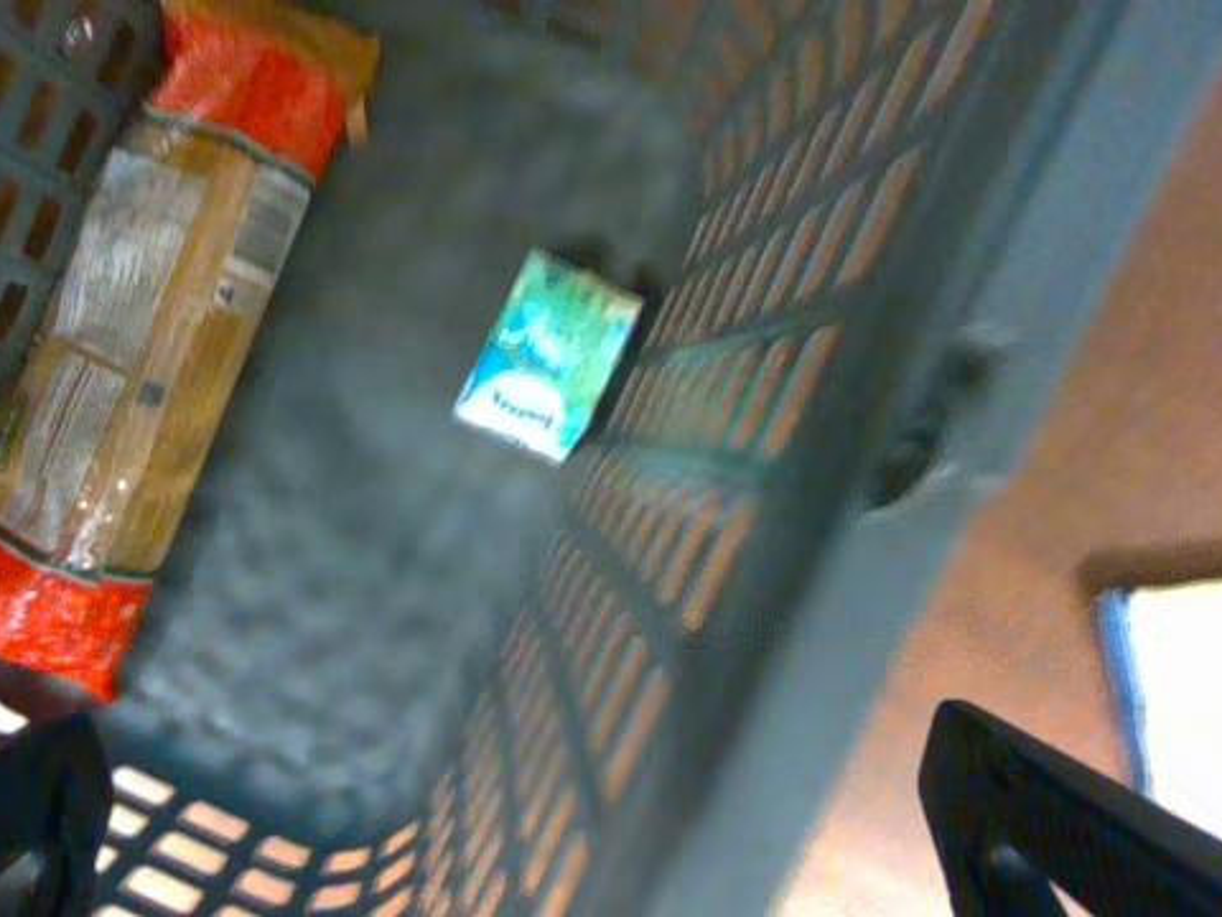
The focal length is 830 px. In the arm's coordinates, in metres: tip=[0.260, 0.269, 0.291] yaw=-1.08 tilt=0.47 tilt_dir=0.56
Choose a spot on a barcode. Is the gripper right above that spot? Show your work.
Barcode: at (278, 199)
Spot straight below the gripper: (541, 546)
Error right in the picture ≈ -0.106 m
Error up in the picture ≈ 0.138 m
Picture right, in the arm's axes = (cos(yaw), sin(yaw)) = (cos(-1.08), sin(-1.08)) = (0.471, -0.882)
Picture up, in the arm's axes = (-sin(yaw), cos(yaw)) = (0.882, 0.471)
Move = error right × picture right + error up × picture up = -0.106 × (0.471, -0.882) + 0.138 × (0.882, 0.471) = (0.072, 0.158) m
New position = tip + move = (0.260, 0.269) + (0.072, 0.158) = (0.332, 0.427) m
Length of the move = √(0.072² + 0.158²) = 0.174 m
Lined up (within 0.02 m)? 0.174 ≥ 0.02, so no
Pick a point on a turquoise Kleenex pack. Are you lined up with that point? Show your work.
Turquoise Kleenex pack: at (561, 332)
Spot straight below the gripper: (541, 546)
Error right in the picture ≈ 0.007 m
Error up in the picture ≈ 0.086 m
Picture right, in the arm's axes = (cos(yaw), sin(yaw)) = (cos(-1.08), sin(-1.08)) = (0.471, -0.882)
Picture up, in the arm's axes = (-sin(yaw), cos(yaw)) = (0.882, 0.471)
Move = error right × picture right + error up × picture up = 0.007 × (0.471, -0.882) + 0.086 × (0.882, 0.471) = (0.079, 0.034) m
New position = tip + move = (0.260, 0.269) + (0.079, 0.034) = (0.339, 0.303) m
Length of the move = √(0.079² + 0.034²) = 0.086 m
Lined up (within 0.02 m)? 0.086 ≥ 0.02, so no
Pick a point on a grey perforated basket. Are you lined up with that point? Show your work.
Grey perforated basket: at (912, 143)
Spot straight below the gripper: (541, 546)
Error right in the picture ≈ 0.069 m
Error up in the picture ≈ 0.093 m
Picture right, in the arm's axes = (cos(yaw), sin(yaw)) = (cos(-1.08), sin(-1.08)) = (0.471, -0.882)
Picture up, in the arm's axes = (-sin(yaw), cos(yaw)) = (0.882, 0.471)
Move = error right × picture right + error up × picture up = 0.069 × (0.471, -0.882) + 0.093 × (0.882, 0.471) = (0.115, -0.017) m
New position = tip + move = (0.260, 0.269) + (0.115, -0.017) = (0.375, 0.252) m
Length of the move = √(0.115² + (-0.017)²) = 0.116 m
Lined up (within 0.02 m)? 0.116 ≥ 0.02, so no
